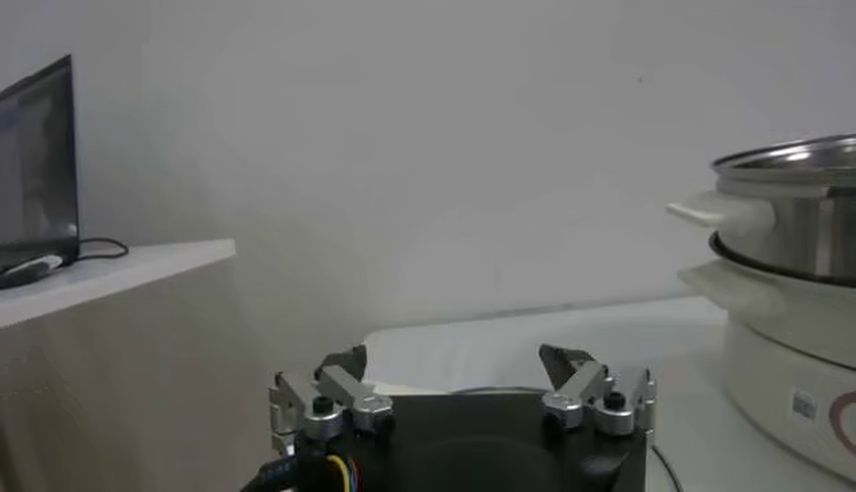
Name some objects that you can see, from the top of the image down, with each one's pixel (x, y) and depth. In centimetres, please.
1. stainless steel steamer pot: [789, 209]; 28.5 cm
2. black laptop: [39, 217]; 59.4 cm
3. white electric cooker: [783, 217]; 29.0 cm
4. black computer mouse: [34, 270]; 43.9 cm

